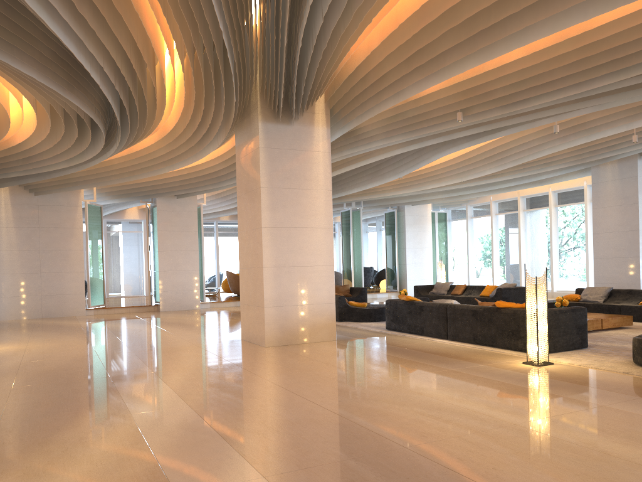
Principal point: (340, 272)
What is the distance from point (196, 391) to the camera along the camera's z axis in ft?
18.5

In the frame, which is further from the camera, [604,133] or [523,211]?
[523,211]

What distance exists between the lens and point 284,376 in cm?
633

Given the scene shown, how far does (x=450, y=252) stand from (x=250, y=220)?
1529cm

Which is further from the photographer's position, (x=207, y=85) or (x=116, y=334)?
(x=116, y=334)

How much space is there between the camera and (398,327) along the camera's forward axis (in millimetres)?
10031

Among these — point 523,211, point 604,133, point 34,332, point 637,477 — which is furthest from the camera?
point 523,211

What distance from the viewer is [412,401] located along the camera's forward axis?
4.97 meters

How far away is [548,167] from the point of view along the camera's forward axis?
14.1m

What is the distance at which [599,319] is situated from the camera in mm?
9270

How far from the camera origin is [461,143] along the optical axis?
11.0m

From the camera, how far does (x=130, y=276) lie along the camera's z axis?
79.0 feet

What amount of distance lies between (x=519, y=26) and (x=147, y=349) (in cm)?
696

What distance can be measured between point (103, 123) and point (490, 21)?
6.24 m

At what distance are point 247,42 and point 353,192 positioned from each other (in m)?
9.18

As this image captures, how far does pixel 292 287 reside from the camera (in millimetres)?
8917

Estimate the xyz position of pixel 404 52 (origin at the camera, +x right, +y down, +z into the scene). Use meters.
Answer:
(0.79, -2.72, 6.85)

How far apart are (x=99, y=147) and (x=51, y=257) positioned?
718 cm

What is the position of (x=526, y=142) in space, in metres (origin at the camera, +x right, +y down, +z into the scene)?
(4.04, -2.83, 12.04)

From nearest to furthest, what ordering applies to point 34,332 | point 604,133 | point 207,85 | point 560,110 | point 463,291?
1. point 560,110
2. point 207,85
3. point 604,133
4. point 34,332
5. point 463,291

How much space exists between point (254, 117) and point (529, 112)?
441 centimetres

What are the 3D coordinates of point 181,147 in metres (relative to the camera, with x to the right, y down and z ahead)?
(-3.27, -2.58, 11.47)

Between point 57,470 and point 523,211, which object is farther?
point 523,211
